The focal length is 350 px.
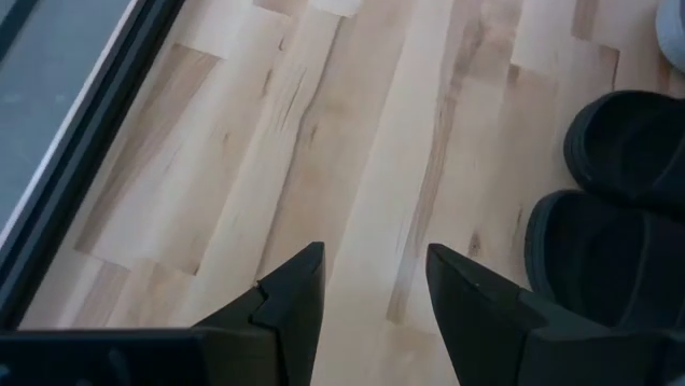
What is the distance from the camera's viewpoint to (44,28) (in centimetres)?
122.8

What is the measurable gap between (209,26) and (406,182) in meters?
0.203

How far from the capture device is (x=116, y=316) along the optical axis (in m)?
0.230

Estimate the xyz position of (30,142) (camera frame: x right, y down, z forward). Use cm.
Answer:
(-100.5, -16.1, 112.2)

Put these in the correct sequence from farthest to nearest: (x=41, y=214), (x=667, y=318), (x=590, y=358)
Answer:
(x=41, y=214), (x=667, y=318), (x=590, y=358)

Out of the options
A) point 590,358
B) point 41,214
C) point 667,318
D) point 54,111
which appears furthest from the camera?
point 54,111

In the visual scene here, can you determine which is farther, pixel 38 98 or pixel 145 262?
pixel 38 98

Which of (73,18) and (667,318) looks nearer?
(667,318)

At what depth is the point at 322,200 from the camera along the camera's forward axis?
0.253m

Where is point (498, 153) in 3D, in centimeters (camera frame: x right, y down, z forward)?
(11.9, -3.0, 26.4)

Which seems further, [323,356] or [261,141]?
[261,141]

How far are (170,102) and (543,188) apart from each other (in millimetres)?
290

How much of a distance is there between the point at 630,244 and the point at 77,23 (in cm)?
164.1

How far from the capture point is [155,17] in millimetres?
274

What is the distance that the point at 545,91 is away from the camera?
0.279 meters

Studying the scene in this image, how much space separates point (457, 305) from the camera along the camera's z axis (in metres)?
0.083

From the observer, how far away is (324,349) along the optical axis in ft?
0.749

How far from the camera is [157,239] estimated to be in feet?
0.797

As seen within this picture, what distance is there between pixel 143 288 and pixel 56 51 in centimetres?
140.6

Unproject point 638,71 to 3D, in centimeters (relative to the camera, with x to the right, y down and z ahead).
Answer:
(24.5, -10.1, 28.5)

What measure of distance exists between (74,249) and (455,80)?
1.005 ft

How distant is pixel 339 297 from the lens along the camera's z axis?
237 mm
